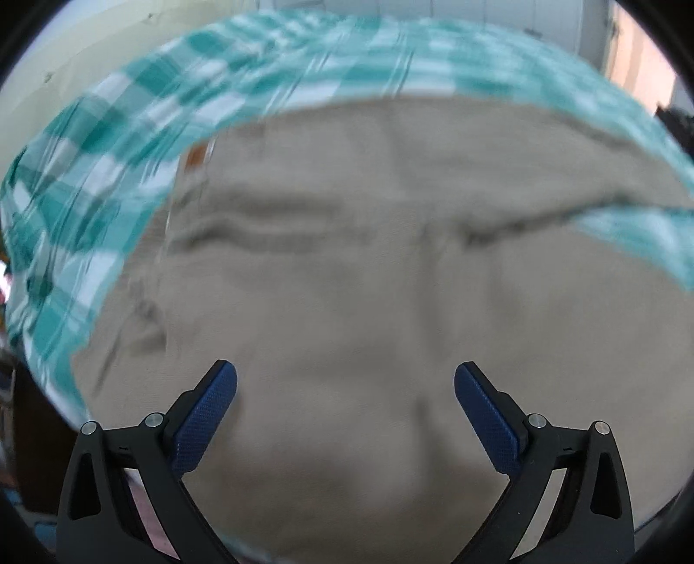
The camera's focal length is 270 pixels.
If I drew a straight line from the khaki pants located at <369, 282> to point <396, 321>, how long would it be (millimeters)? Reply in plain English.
Around 28 mm, point to point.
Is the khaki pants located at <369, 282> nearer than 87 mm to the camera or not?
no
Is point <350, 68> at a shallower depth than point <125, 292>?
no
